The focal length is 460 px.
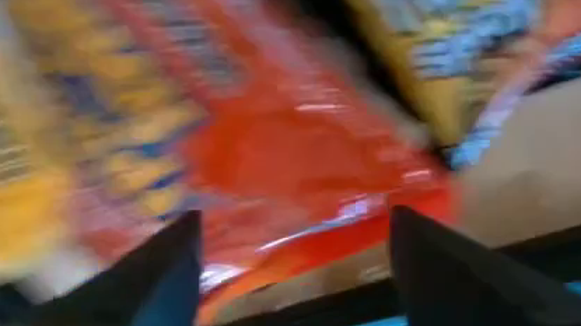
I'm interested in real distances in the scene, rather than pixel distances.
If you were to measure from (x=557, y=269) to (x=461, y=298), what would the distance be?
0.108m

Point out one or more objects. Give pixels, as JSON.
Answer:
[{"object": "red packet", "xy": [269, 142]}]

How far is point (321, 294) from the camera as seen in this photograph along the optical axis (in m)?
0.203

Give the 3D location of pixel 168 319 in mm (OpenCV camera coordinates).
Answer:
(-19, 24, 69)

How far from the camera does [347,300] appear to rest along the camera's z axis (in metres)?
0.199

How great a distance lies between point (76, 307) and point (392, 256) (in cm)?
7.3

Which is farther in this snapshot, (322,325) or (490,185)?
(322,325)

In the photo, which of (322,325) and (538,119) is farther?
(322,325)

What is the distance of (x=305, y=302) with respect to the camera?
206mm

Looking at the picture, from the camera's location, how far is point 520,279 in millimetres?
72

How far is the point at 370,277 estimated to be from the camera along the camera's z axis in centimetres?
19.5

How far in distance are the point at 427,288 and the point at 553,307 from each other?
0.099 ft

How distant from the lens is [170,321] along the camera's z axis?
70 millimetres

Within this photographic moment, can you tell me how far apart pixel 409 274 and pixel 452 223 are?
85 mm

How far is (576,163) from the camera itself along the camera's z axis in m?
0.161

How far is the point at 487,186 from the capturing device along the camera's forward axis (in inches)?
6.66

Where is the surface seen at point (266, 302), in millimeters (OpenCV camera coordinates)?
(-11, 64, 209)
